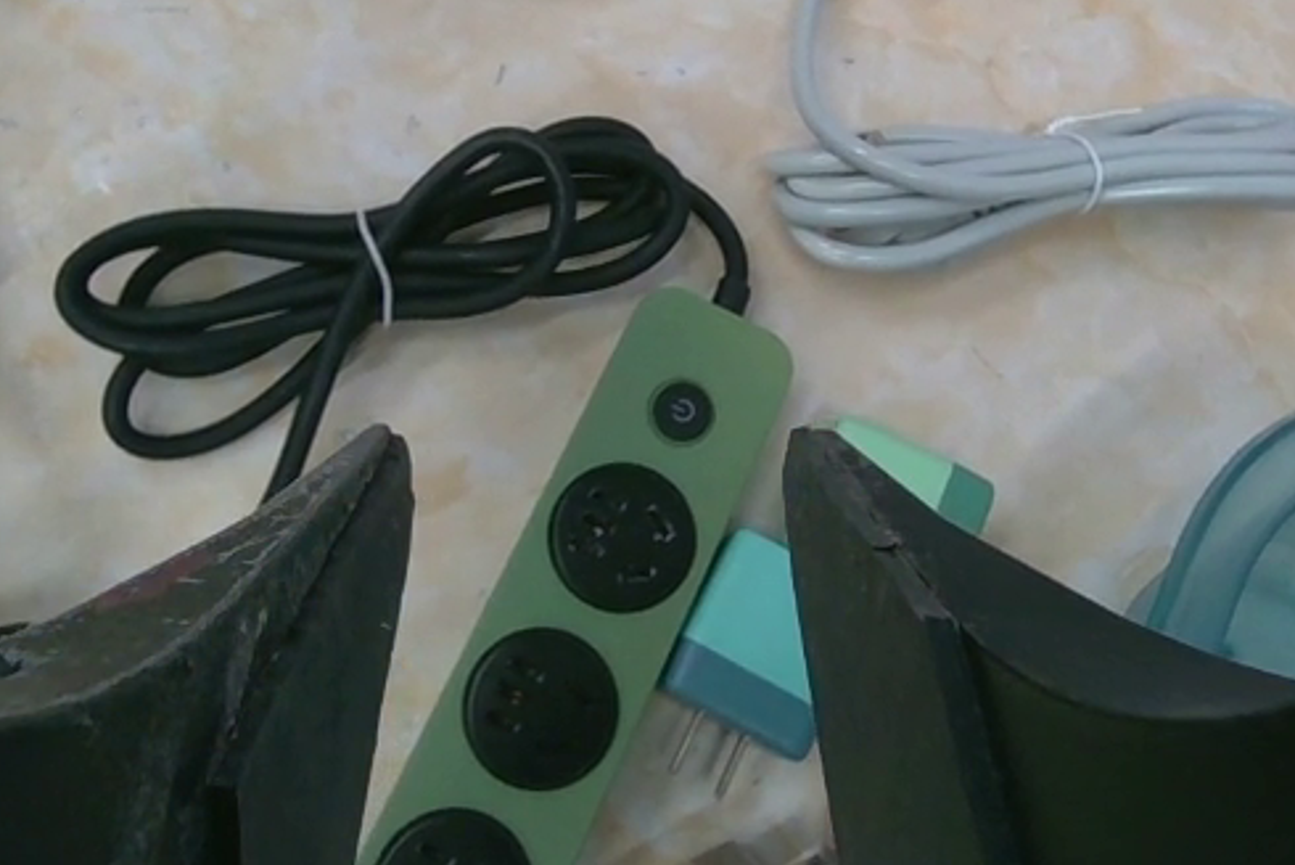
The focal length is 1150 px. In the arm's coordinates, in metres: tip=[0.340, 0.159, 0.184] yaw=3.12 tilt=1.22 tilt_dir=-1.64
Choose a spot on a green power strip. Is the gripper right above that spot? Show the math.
Green power strip: pixel (529, 731)
Going straight down, the gripper lands at: (541, 573)
Error right in the image ≈ -0.002 m
Error up in the image ≈ -0.037 m
Image right, in the arm's axes = (cos(yaw), sin(yaw)) = (cos(3.12), sin(3.12)) = (-1.000, 0.022)
Image up, in the arm's axes = (-sin(yaw), cos(yaw)) = (-0.022, -1.000)
Move = error right × image right + error up × image up = -0.002 × (-1.000, 0.022) + (-0.037) × (-0.022, -1.000) = (0.003, 0.037) m
Goal = tip + move = (0.340, 0.159) + (0.003, 0.037) = (0.343, 0.196) m
Length of the move = √(0.003² + 0.037²) = 0.037 m
Lined up (within 0.02 m)? 0.037 ≥ 0.02, so no
